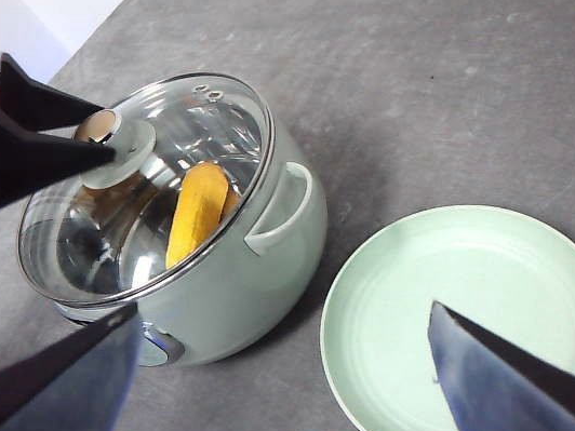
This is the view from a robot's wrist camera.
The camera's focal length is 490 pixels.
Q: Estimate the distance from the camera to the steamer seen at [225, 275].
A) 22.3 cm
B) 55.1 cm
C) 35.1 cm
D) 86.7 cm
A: C
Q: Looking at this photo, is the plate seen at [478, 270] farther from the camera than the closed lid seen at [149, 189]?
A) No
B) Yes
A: A
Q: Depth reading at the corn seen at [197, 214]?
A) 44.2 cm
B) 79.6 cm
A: A
